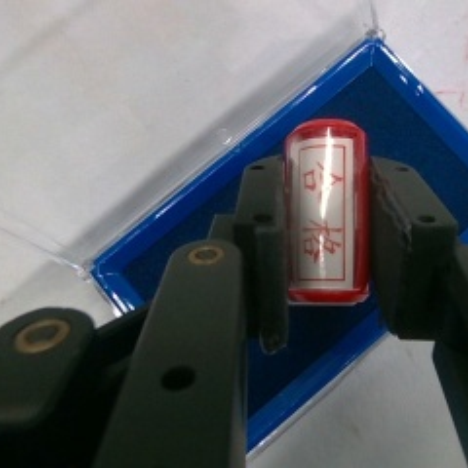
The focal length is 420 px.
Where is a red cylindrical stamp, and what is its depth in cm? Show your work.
Position in the image: (326, 151)
Edges: (326, 119), (326, 303)
Apparent size = 303 - 119 = 184 px
Real size ≈ 4.6 cm
Depth = focal length * real size / apparent size = 420 * 4.6 / 184 = 10.5 cm
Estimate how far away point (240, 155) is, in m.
0.148
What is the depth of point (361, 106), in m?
0.152
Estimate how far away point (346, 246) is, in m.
0.105
